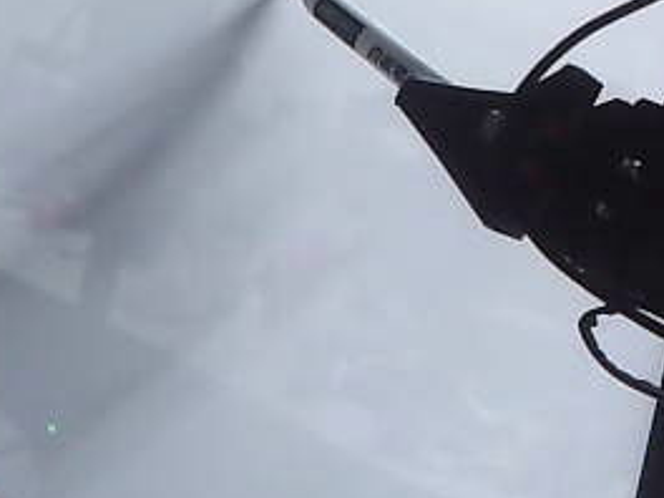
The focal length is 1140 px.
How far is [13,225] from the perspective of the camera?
42.0cm

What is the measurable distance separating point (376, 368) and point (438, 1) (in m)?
0.179

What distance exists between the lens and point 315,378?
544mm

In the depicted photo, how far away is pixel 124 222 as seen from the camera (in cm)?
45.1

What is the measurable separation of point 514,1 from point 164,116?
0.690ft

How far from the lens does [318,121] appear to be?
0.505 meters

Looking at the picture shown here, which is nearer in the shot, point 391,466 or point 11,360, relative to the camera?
point 11,360

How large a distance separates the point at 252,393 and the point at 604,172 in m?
0.213

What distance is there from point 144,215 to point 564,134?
17.2cm

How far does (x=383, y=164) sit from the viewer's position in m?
0.540

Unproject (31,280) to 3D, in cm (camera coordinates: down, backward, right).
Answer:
(1.2, -43.2, -11.6)

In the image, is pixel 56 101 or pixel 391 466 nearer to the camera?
pixel 56 101

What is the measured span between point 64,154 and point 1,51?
0.157 ft

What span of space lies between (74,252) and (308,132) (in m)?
0.122

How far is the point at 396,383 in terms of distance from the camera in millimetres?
579

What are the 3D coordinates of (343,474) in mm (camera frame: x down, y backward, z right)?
(112, -571, 5)

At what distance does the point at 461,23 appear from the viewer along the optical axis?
551 millimetres

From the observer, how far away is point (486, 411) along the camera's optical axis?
2.062 feet

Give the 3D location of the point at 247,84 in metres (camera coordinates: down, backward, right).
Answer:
(-0.069, -0.473, -0.035)

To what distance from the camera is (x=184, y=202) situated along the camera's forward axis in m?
0.468
